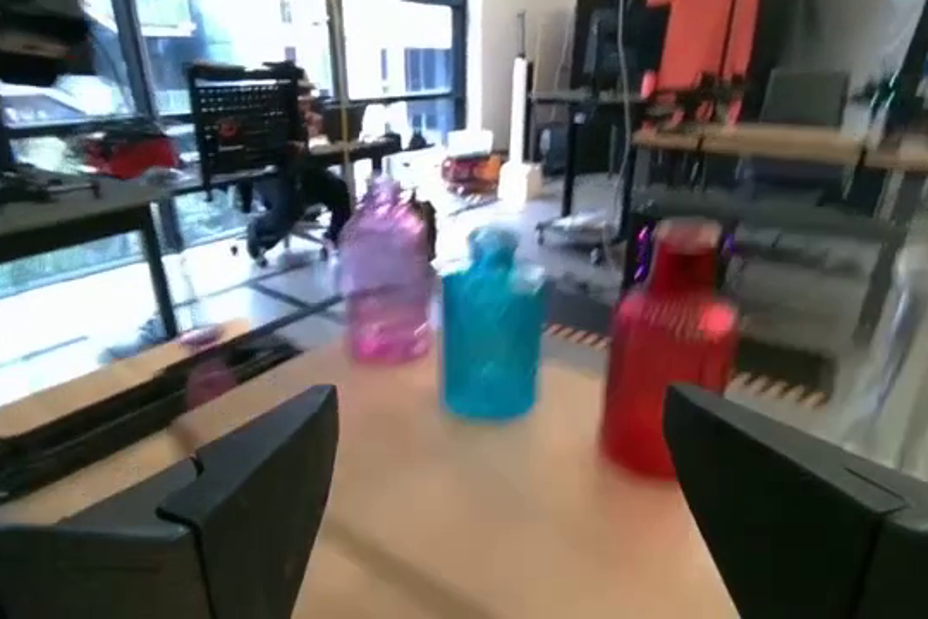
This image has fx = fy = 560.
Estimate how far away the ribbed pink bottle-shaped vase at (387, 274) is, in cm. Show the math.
Physical span ≈ 12.8 cm
Endpoints: (387, 179), (387, 361)
Span in pixels = 361 - 179 = 182 px
Depth = focal length · physical span / span in pixels = 560 · 12.8 / 182 = 39.4 cm
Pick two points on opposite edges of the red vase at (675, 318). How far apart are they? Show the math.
Physical span ≈ 12.9 cm
Endpoints: (657, 474), (688, 220)
Span in pixels = √((688 - 657)² + (474 - 220)²) = 256 px
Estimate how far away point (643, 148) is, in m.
3.015
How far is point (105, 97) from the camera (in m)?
3.088
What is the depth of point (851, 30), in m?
3.553
